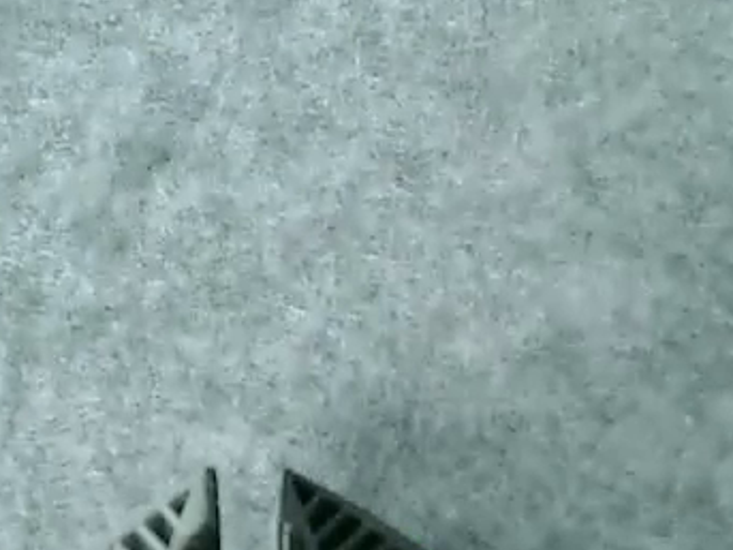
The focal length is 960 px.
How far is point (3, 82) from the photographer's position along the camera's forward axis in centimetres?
19.1

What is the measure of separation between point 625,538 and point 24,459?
0.347ft

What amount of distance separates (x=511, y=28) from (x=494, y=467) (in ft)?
0.28

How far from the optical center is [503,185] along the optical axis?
18.3 centimetres

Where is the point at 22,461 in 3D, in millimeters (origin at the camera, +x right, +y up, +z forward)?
(-61, -33, 168)

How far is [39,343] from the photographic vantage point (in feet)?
0.57

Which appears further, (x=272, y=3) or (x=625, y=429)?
(x=272, y=3)

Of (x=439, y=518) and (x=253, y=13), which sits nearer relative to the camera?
(x=439, y=518)

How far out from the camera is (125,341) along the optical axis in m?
0.17

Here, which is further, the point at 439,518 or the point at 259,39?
the point at 259,39

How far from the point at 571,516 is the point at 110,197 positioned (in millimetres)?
103

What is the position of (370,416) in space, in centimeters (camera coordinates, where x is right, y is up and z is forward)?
(0.1, -2.5, 16.8)

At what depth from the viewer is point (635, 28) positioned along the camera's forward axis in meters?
0.19

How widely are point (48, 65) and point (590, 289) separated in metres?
0.11

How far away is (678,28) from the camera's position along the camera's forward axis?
0.637 feet

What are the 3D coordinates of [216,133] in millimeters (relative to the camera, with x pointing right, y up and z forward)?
(-29, 27, 188)

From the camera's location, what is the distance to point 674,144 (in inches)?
7.29

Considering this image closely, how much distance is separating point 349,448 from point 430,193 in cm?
5.0

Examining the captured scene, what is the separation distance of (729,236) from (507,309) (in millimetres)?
42

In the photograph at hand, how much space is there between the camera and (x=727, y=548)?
16.0 centimetres

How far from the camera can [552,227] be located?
0.18 meters
